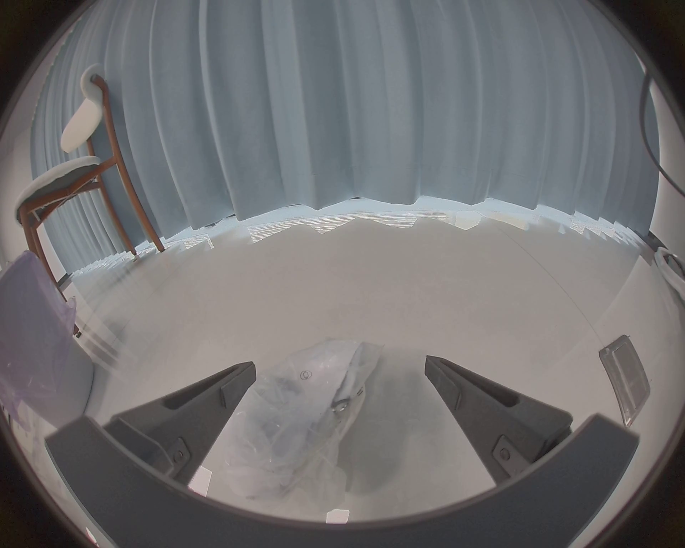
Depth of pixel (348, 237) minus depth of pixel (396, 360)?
Around 21.9 cm deeper.
